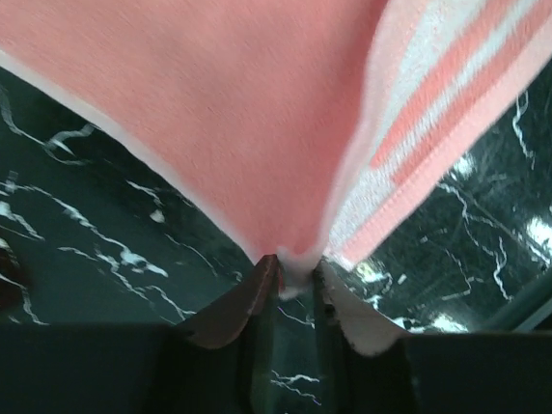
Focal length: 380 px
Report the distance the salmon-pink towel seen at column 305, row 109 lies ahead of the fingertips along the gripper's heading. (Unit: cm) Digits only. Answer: 6.6
